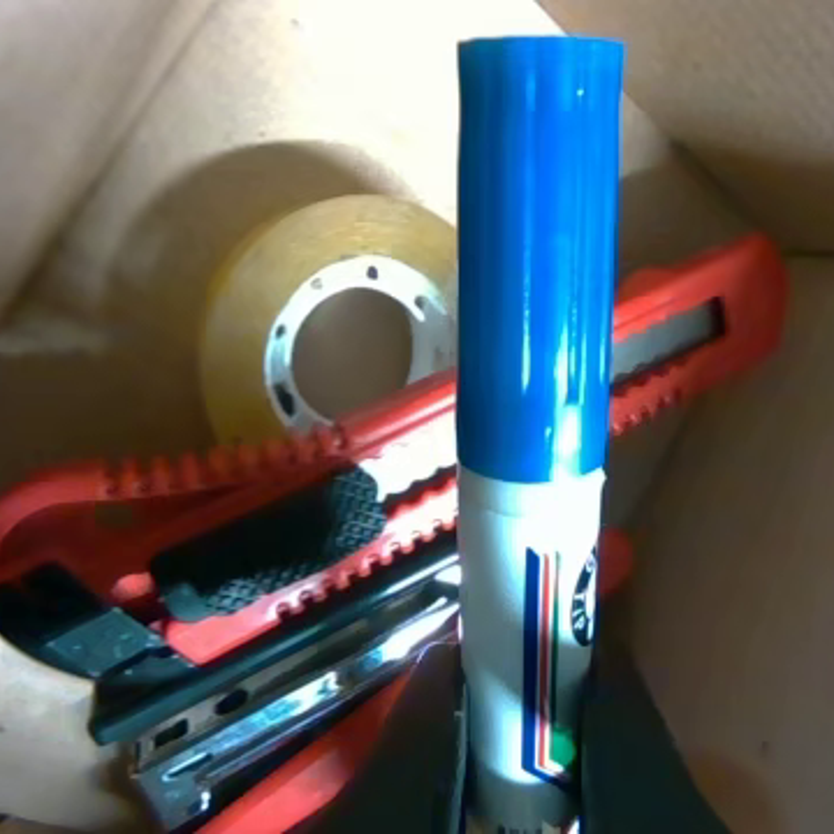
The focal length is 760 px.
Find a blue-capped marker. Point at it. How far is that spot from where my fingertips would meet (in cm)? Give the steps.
Where the fingertips would meet: at (500, 684), depth ~ 9.5 cm
Blue-capped marker: at (540, 82), depth ~ 6.4 cm
Forward = object depth - fingertip depth = 6.4 - 9.5 = -3.1 cm
Right of the fingertips ~ 0.4 cm
Down from the fingertips ~ -6.2 cm
Distance = sqrt(forward**2 + right**2 + down**2) = sqrt((-3.1)**2 + 0.4**2 + (-6.2)**2) = 6.9 cm
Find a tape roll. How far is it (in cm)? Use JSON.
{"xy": [355, 244], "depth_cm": 12.7}
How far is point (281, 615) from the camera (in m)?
0.130
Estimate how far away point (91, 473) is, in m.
0.105
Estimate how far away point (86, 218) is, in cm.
12.1
